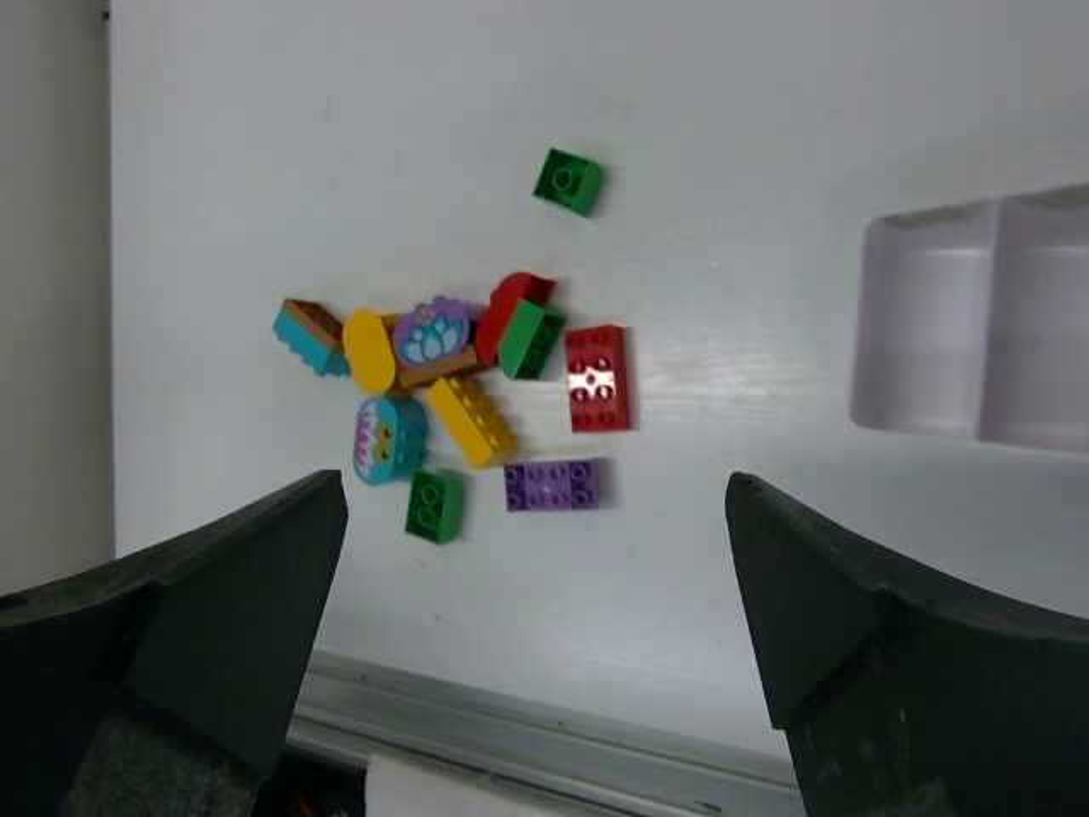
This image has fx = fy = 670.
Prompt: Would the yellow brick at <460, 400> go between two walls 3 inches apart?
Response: yes

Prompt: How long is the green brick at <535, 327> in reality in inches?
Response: 1.9 inches

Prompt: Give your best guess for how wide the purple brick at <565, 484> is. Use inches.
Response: 1.2 inches

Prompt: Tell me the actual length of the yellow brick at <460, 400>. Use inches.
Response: 2.6 inches

